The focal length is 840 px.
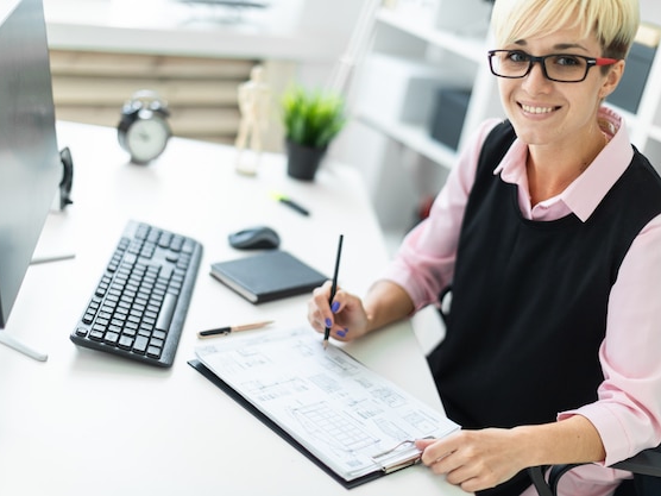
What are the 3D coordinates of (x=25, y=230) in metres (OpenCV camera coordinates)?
(-0.44, -0.03, 1.21)

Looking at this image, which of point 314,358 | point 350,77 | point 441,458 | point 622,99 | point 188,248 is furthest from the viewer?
point 350,77

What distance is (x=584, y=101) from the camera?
1315mm

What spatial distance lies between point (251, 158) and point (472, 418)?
936 millimetres

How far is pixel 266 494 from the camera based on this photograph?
39.9 inches

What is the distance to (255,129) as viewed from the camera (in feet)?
6.85

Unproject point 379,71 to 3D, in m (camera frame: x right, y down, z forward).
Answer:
(0.16, -0.55, 2.63)

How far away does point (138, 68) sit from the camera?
2.53m

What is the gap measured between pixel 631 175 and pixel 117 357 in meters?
0.84

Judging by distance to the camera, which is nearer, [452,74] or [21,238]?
[21,238]

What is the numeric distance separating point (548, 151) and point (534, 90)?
0.13 metres

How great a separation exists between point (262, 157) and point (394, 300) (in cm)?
81

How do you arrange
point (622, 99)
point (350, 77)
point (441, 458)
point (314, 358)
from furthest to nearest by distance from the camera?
point (350, 77) > point (622, 99) > point (314, 358) > point (441, 458)

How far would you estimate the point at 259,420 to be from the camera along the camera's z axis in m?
1.15

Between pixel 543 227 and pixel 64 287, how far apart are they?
81 cm

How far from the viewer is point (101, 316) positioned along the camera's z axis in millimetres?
1274

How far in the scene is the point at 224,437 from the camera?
43.4 inches

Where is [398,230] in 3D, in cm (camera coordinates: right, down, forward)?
(24, -6, 295)

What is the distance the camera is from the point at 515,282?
4.77ft

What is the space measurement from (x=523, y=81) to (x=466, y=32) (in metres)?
1.17

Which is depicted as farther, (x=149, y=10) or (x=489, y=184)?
(x=149, y=10)

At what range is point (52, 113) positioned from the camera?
4.83ft

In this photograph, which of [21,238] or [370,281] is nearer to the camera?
[21,238]
